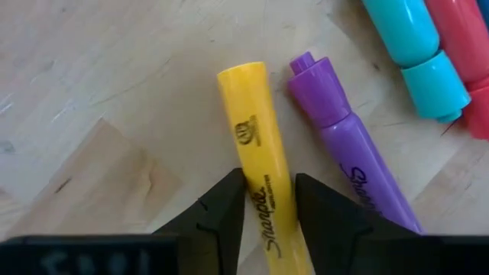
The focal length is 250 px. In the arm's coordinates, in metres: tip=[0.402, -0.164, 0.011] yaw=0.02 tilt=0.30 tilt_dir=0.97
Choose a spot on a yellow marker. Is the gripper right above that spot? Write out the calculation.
Yellow marker: pixel (256, 160)
Spot straight below the gripper: (269, 183)
Error right in the image ~ -0.010 m
Error up in the image ~ 0.014 m
Image right, in the arm's axes = (cos(yaw), sin(yaw)) = (cos(0.02), sin(0.02)) = (1.000, 0.020)
Image up, in the arm's axes = (-sin(yaw), cos(yaw)) = (-0.020, 1.000)
Move = error right * image right + error up * image up = -0.010 * (1.000, 0.020) + 0.014 * (-0.020, 1.000) = (-0.010, 0.014) m
Goal = tip + move = (0.402, -0.164) + (-0.010, 0.014) = (0.392, -0.150) m
Length of the move = sqrt((-0.010)**2 + 0.014**2) = 0.017 m
Lined up (within 0.02 m)? 0.017 < 0.02, so yes
